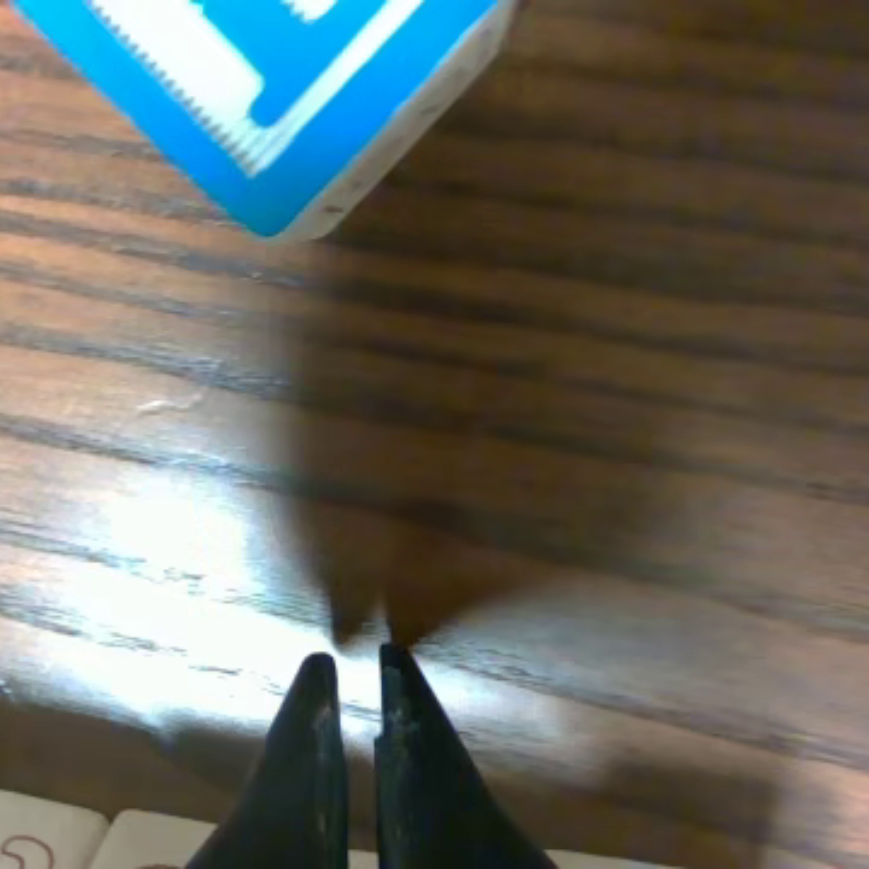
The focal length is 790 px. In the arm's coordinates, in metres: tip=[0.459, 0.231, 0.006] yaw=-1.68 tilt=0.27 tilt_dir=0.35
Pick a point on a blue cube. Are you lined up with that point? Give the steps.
Blue cube: at (286, 92)
Spot straight below the gripper: (345, 670)
Error right in the image ≈ -0.001 m
Error up in the image ≈ 0.066 m
Image right, in the arm's axes = (cos(yaw), sin(yaw)) = (cos(-1.68), sin(-1.68)) = (-0.109, -0.994)
Image up, in the arm's axes = (-sin(yaw), cos(yaw)) = (0.994, -0.109)
Move = error right × image right + error up × image up = -0.001 × (-0.109, -0.994) + 0.066 × (0.994, -0.109) = (0.066, -0.006) m
New position = tip + move = (0.459, 0.231) + (0.066, -0.006) = (0.525, 0.225) m
Length of the move = √(0.066² + (-0.006)²) = 0.066 m
Lined up (within 0.02 m)? 0.066 ≥ 0.02, so no
